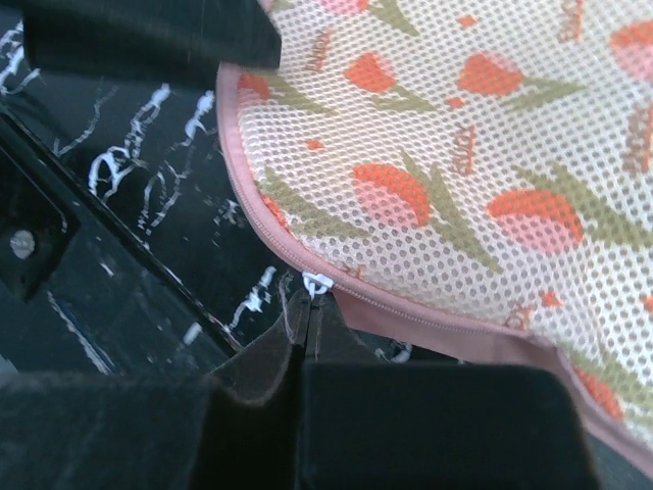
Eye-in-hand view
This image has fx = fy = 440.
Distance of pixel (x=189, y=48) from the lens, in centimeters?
12.7 centimeters
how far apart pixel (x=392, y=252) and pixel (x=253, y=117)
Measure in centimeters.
7.2 centimeters
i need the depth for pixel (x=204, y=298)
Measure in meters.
0.248 meters
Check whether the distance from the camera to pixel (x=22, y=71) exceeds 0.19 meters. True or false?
true
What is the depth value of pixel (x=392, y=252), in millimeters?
135 millimeters
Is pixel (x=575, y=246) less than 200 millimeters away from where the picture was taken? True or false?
true
